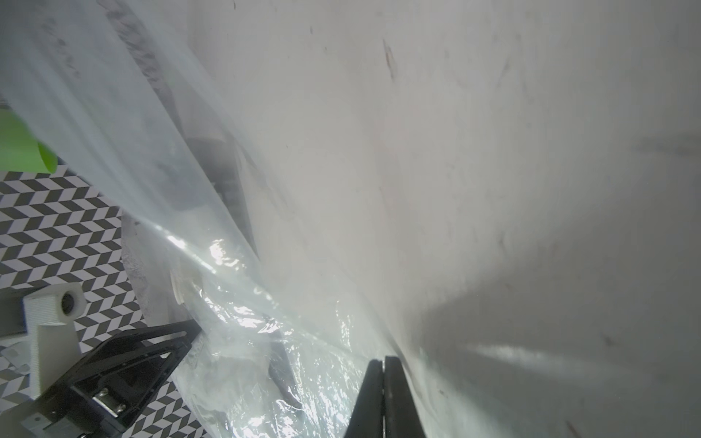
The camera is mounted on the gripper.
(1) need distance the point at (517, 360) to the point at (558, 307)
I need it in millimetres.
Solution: 22 mm
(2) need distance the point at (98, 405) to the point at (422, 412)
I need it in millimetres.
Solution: 298 mm
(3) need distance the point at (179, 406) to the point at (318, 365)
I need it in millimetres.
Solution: 688 mm
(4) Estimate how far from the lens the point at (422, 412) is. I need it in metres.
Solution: 0.101 m
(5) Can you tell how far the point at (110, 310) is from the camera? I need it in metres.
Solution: 0.569 m
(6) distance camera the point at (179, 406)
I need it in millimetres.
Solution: 608 mm
